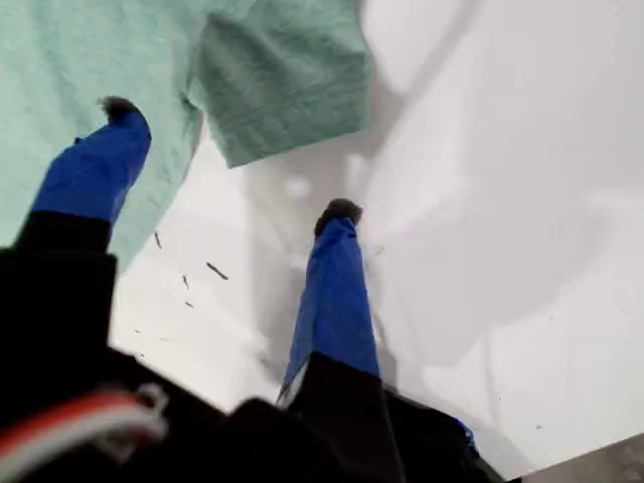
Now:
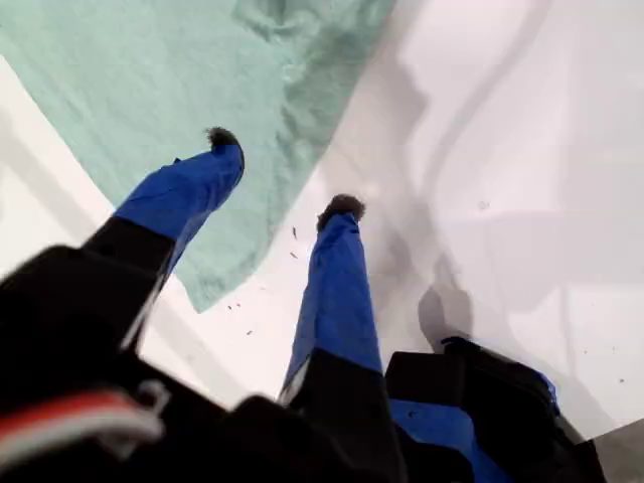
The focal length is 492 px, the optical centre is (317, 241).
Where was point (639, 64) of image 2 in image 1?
[479, 67]
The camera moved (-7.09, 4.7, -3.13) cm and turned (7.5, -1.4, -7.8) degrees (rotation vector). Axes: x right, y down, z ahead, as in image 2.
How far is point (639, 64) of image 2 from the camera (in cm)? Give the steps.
Match in image 1: (479, 67)
Lens distortion: small
With the camera's turn undone = (479, 67) rotated by (-7.5, 1.4, 7.8) degrees = (504, 159)
Disparity in x = 504 - 639 = -135 px
Pixels from centre = 504 - 317 = 187 px
Depth = (focal length · move right - pixels from centre · move ahead) / disparity = (492 · (-7.09) - 187 · (-3.13)) / (-135) = (-3488.28 - (-585.31)) / (-135) = -2902.97 / (-135) = 21.5 cm
